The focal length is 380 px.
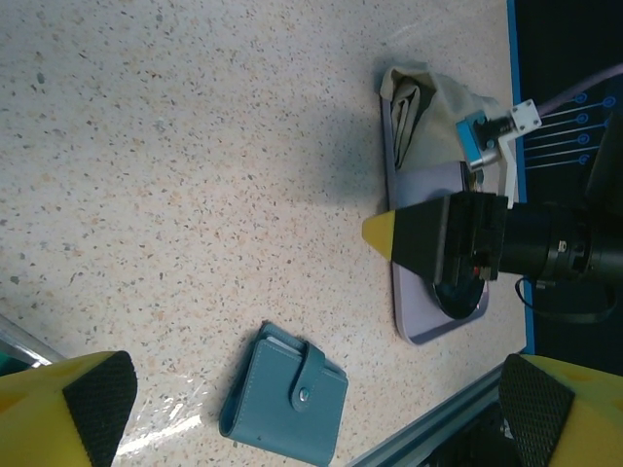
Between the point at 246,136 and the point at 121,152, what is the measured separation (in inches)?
3.64

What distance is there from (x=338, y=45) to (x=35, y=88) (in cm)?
25.9

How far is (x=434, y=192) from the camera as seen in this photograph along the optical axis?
465mm

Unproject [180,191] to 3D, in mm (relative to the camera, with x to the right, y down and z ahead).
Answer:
(-86, -27, 248)

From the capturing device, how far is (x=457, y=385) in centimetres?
49.2

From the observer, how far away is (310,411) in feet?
0.953

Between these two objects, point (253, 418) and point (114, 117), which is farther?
point (253, 418)

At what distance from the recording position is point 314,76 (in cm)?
33.8

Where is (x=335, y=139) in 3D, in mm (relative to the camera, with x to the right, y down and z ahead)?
(22, -87, 352)

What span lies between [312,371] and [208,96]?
21.9 centimetres

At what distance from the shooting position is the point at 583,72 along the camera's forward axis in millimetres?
671

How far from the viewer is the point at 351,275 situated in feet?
1.177

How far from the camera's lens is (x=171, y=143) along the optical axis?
0.245 metres

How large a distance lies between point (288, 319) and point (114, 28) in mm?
230

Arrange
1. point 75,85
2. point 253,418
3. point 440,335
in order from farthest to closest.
point 440,335, point 253,418, point 75,85

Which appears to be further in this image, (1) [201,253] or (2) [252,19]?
(2) [252,19]

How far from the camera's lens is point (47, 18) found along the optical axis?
0.201 meters

